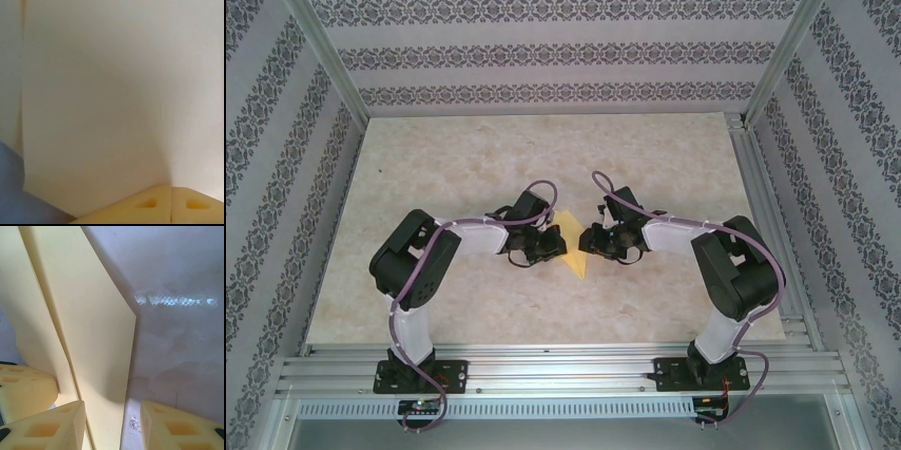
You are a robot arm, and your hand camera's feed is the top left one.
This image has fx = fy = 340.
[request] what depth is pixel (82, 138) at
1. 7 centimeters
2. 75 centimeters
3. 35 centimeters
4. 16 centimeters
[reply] 1
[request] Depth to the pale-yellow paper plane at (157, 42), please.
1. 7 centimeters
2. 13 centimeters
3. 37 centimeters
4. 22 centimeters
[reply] 1
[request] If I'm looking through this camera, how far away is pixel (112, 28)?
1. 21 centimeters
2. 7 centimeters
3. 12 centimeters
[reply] 2
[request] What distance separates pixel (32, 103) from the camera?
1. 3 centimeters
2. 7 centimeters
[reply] 2
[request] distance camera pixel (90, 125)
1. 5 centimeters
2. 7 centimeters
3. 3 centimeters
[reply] 2
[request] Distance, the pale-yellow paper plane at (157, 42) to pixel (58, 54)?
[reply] 2 centimeters
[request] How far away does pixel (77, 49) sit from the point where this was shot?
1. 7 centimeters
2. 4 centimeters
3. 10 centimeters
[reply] 1
